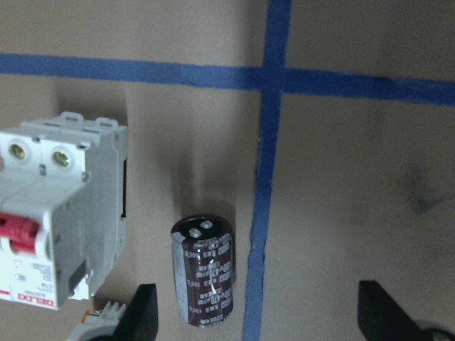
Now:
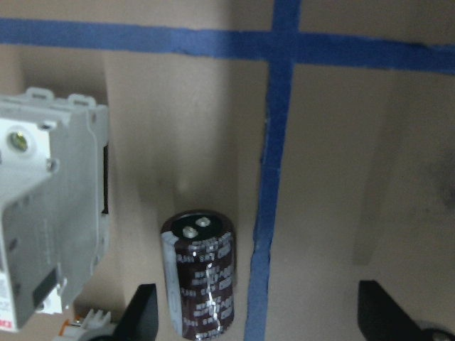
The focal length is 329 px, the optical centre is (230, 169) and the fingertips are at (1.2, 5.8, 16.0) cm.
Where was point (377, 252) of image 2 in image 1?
[358, 252]
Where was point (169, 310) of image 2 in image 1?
[177, 300]
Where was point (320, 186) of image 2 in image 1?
[306, 195]
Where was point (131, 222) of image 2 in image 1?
[144, 224]
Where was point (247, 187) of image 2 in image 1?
[244, 195]
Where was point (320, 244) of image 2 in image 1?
[307, 244]
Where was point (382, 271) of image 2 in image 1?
[363, 269]
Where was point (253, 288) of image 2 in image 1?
[250, 283]
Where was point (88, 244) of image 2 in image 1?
[110, 242]
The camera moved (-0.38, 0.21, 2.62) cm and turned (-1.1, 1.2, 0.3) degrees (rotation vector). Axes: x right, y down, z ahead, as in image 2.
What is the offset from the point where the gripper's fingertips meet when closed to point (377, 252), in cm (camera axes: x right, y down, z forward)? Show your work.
Same point in image 1: (358, 252)
Lens distortion: small
Corrected for the turn = (358, 252) rotated by (1.1, -1.2, -0.3) degrees = (350, 244)
Disparity in x = 350 - 377 = -27 px
Pixels from centre = 350 - 230 = 120 px
Depth = (focal length * move right - pixels from centre * move ahead) / disparity = (329 * (-0.38) - 120 * 2.62) / (-27) = (-125.02 - 314.4) / (-27) = -439.42 / (-27) = 16.3 cm
Right of the camera = (x - centre x) * depth / focal length = (377 - 230) * 16.3 / 329 = 7.3 cm
Down from the camera = (y - centre y) * depth / focal length = (252 - 169) * 16.3 / 329 = 4.1 cm
From the fingertips = (right, down, depth) - fingertips = (7.3, 4.1, 16.3) - (1.2, 5.8, 16.0) = (6.1, -1.7, 0.3) cm
Would the fingertips close on that exact spot? no
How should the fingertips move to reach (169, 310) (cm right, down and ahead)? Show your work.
Same point in image 1: (177, 300)
Lens distortion: small
Corrected for the turn = (177, 300) rotated by (1.1, -1.2, -0.3) degrees = (171, 293)
Disparity in y = 293 - 310 = -17 px
Pixels from centre = 293 - 169 = 124 px
Depth = (focal length * move down - pixels from centre * move ahead) / disparity = (329 * 0.21 - 124 * 2.62) / (-17) = (69.09 - 324.88) / (-17) = -255.79 / (-17) = 15.0 cm
Right of the camera = (x - centre x) * depth / focal length = (169 - 230) * 15.0 / 329 = -2.8 cm
Down from the camera = (y - centre y) * depth / focal length = (310 - 169) * 15.0 / 329 = 6.4 cm
From the fingertips = (right, down, depth) - fingertips = (-2.8, 6.4, 15.0) - (1.2, 5.8, 16.0) = (-4.0, 0.6, -1.0) cm
Would the fingertips close on that exact spot? maybe
